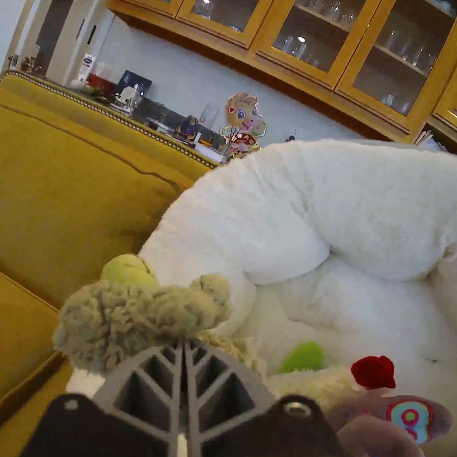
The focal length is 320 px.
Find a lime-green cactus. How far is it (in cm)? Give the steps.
Position in the image: (303, 354)
Endpoints: (284, 358), (323, 355)
Size in the image = sqrt((323 - 284)**2 + (358 - 355)**2) = 39 px
Real size ~ 4.3 cm
Distance from the camera = focal length * real size / size in the image = 320 * 4.3 / 39 = 35.3 cm
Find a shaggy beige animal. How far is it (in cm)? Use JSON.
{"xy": [132, 314], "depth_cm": 11.9}
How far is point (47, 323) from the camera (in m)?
0.426
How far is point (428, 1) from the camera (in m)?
1.160
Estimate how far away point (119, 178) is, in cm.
52.6
